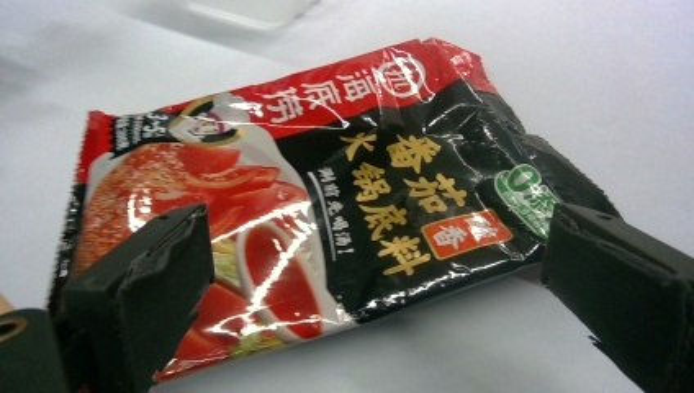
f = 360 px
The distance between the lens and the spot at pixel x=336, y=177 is 158 millimeters.
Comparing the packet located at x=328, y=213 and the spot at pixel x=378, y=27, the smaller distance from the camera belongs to the packet located at x=328, y=213.
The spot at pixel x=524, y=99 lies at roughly 219 millimeters from the camera.
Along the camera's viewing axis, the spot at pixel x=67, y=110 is 251 millimeters out.
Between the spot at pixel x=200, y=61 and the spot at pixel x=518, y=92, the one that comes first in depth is the spot at pixel x=518, y=92.
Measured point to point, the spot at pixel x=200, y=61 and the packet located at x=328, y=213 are 197 millimeters apart.
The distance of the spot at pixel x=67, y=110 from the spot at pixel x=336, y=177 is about 221 millimeters.
